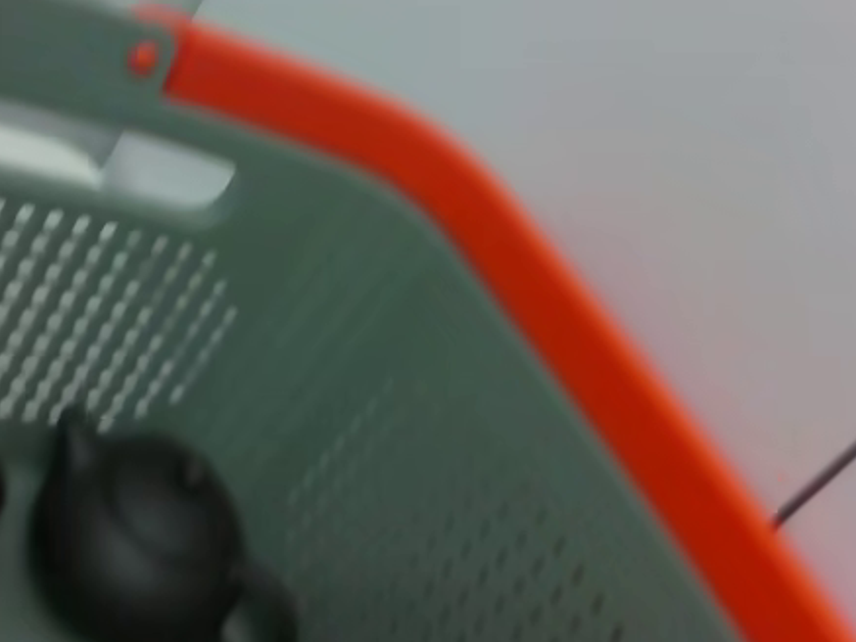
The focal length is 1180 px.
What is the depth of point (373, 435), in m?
0.415
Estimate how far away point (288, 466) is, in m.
0.444
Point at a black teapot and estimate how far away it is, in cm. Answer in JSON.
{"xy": [143, 566], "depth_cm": 38.0}
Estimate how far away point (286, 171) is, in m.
0.391
